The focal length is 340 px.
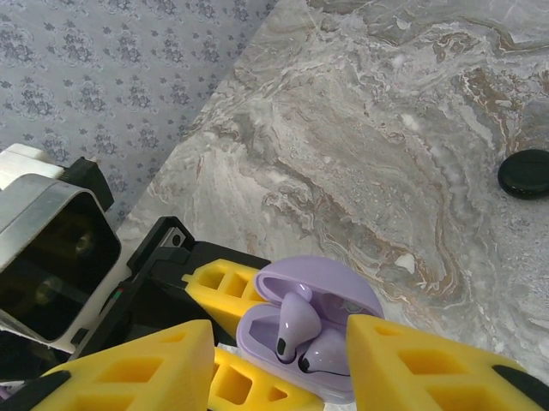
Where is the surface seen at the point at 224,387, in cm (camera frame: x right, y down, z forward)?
(-1.8, 6.4, 11.7)

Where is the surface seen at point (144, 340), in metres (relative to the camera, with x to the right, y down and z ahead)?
(-0.031, 0.031, 0.077)

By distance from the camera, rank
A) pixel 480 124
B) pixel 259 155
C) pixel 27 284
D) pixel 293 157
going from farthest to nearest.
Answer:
1. pixel 259 155
2. pixel 293 157
3. pixel 480 124
4. pixel 27 284

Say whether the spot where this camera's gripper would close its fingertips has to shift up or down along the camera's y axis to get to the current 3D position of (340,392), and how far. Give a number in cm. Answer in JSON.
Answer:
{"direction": "down", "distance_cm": 2.4}

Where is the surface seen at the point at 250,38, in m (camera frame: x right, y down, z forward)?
(-0.059, -0.390, 0.772)

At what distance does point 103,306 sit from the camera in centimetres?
15.0

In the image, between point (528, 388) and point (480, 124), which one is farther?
point (480, 124)

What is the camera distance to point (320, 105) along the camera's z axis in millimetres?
513

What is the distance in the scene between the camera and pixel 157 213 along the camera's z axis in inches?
24.89

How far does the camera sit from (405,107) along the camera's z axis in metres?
0.427

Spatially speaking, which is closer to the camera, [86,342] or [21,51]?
[86,342]

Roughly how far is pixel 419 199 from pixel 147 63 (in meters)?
0.569

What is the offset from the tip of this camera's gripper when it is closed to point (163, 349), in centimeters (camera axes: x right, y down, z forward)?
(-2.6, -0.4, -2.1)

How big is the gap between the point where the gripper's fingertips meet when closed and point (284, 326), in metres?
0.017

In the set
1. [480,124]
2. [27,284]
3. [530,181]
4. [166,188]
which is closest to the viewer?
[27,284]

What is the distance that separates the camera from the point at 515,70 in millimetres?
368

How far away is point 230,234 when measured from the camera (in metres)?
0.504

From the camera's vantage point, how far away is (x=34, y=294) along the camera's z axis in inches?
3.96

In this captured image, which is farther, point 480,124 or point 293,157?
point 293,157

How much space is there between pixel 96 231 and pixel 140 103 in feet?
2.067

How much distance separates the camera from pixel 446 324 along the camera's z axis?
0.996 feet

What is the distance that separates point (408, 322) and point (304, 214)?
0.183 metres

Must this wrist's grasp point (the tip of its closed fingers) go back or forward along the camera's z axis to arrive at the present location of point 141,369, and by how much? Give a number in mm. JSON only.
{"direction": "back", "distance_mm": 21}

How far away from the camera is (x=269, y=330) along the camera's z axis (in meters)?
0.121

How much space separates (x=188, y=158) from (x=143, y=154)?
13.3cm

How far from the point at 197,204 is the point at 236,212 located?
96mm

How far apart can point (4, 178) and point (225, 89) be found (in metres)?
0.607
